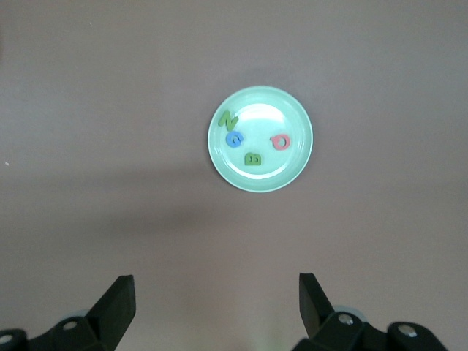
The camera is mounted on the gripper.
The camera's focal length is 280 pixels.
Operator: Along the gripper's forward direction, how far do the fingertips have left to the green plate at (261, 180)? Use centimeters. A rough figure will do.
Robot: About 40 cm along the axis.
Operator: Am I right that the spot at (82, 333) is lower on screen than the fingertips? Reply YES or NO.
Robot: YES.
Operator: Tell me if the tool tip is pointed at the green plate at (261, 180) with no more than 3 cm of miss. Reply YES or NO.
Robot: NO
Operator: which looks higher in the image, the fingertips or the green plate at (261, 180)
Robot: In the image, the green plate at (261, 180) appears higher than the fingertips.
